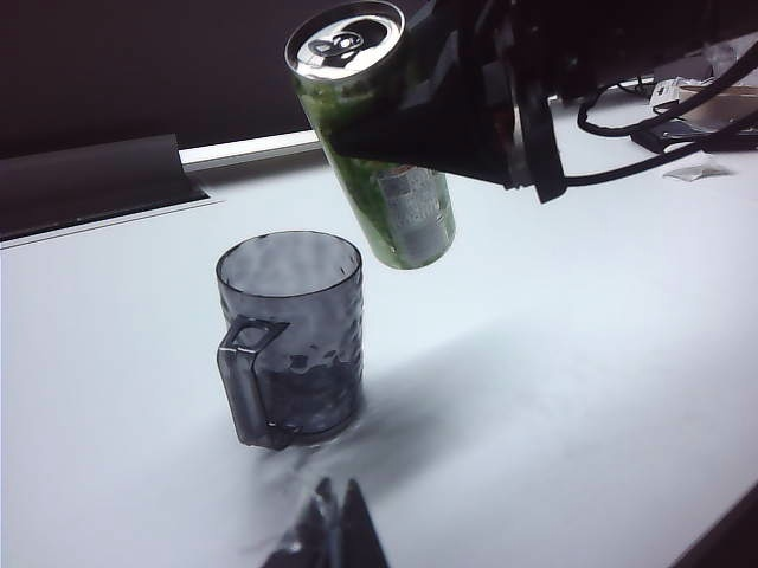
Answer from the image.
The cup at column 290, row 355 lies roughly 17.2 centimeters from the fingertips.
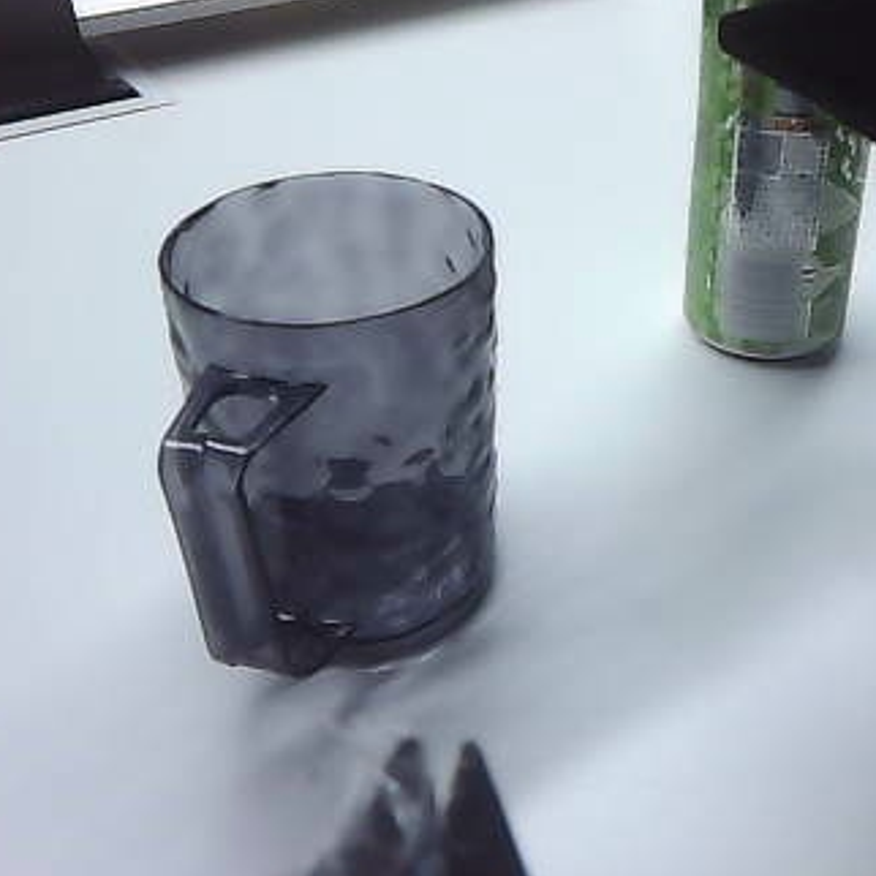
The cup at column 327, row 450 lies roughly 17.0 centimeters from the fingertips.
